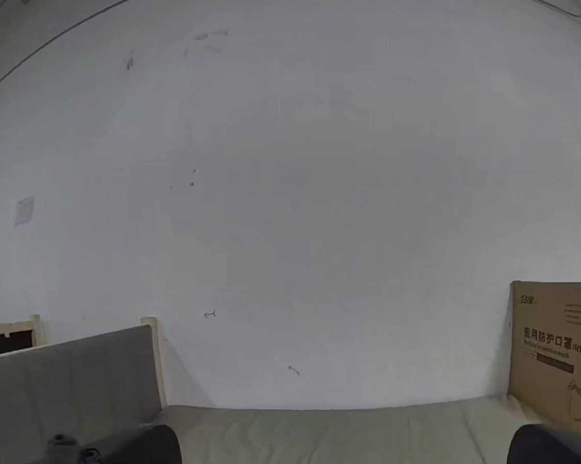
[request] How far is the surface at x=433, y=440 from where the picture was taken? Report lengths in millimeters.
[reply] 636 millimeters
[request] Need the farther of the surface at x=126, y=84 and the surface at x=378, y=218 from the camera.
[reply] the surface at x=126, y=84
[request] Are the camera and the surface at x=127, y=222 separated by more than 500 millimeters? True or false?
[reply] true
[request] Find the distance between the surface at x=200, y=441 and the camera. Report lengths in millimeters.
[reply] 750 millimeters
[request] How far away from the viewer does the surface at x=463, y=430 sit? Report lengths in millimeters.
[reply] 655 millimeters
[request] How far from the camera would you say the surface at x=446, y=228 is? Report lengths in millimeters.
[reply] 1057 millimeters
